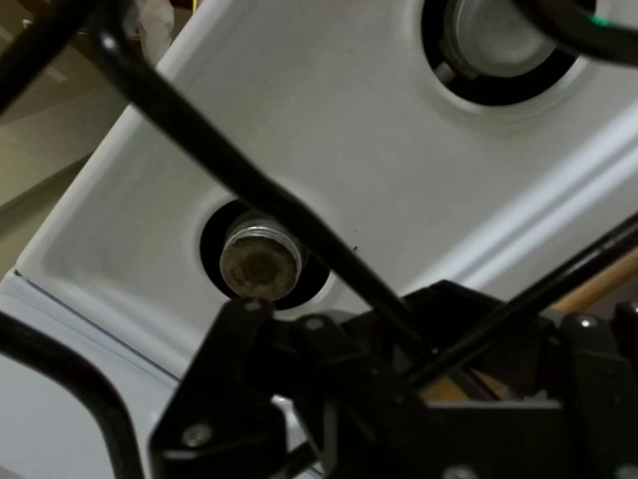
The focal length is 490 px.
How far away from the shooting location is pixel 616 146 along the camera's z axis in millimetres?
307

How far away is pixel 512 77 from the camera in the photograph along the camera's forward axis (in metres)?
0.301

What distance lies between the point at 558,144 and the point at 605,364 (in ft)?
0.846

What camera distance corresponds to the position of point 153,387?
418 millimetres

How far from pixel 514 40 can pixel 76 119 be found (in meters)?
0.676

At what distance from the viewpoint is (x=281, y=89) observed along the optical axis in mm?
314

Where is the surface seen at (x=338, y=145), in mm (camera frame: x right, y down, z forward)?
(13, -64, 330)

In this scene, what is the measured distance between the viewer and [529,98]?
305mm

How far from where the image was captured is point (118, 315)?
40.3cm

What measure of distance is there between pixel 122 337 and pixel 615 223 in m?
0.384

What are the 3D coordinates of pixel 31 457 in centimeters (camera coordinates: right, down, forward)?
(-20.4, 15.5, 35.3)

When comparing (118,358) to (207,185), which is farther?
(118,358)

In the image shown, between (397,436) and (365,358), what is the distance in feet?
0.082

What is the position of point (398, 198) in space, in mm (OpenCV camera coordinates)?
(56, -29, 344)

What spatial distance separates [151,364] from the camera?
42.6cm

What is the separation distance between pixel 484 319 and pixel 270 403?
67mm

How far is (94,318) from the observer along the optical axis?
0.399m

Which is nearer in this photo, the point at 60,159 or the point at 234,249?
the point at 234,249

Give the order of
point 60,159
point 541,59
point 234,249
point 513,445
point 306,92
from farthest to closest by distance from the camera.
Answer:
1. point 60,159
2. point 234,249
3. point 306,92
4. point 541,59
5. point 513,445

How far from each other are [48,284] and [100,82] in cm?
84.7

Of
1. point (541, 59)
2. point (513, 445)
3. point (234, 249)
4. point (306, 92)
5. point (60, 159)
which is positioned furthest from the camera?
point (60, 159)

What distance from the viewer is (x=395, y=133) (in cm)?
32.3

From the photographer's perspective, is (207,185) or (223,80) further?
(207,185)
